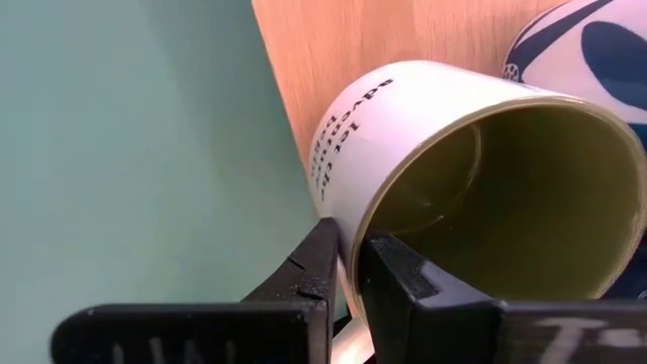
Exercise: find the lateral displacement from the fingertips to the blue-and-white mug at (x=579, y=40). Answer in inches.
About 3.4 in to the right, I think.

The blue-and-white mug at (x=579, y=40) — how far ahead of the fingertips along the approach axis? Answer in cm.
Roughly 4.0 cm.

